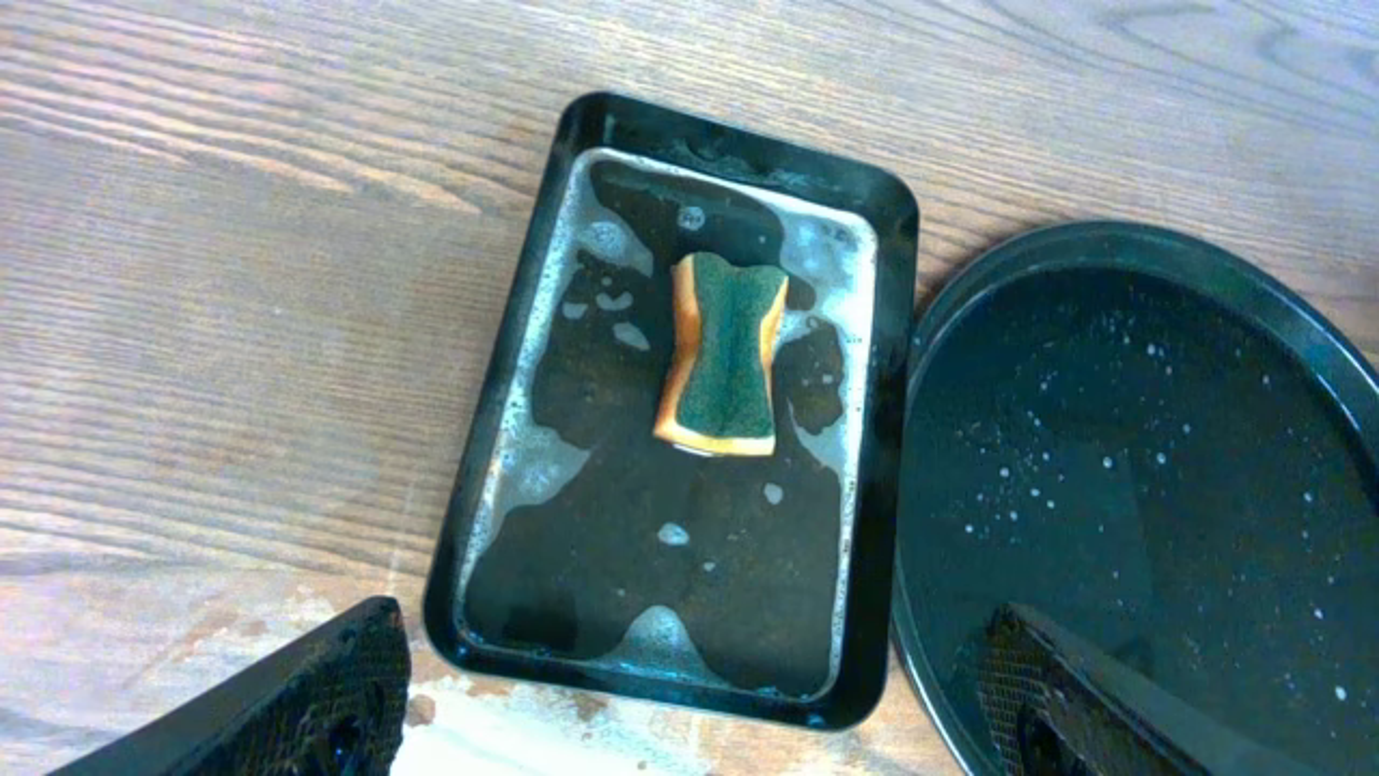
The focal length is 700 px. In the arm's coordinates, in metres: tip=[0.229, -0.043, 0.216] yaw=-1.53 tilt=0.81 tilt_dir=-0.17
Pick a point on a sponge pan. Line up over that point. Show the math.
Sponge pan: at (494, 466)
Spot straight below the gripper: (581, 628)
Error right in the picture ≈ -0.042 m
Error up in the picture ≈ 0.068 m
Picture right, in the arm's axes = (cos(yaw), sin(yaw)) = (cos(-1.53), sin(-1.53)) = (0.041, -0.999)
Picture up, in the arm's axes = (-sin(yaw), cos(yaw)) = (0.999, 0.041)
Move = error right * picture right + error up * picture up = -0.042 * (0.041, -0.999) + 0.068 * (0.999, 0.041) = (0.066, 0.045) m
New position = tip + move = (0.229, -0.043) + (0.066, 0.045) = (0.295, 0.002) m
Distance to move = sqrt(0.066^2 + 0.045^2) = 0.080 m
Lined up to begin with (within 0.02 m)? 0.080 >= 0.02, so no
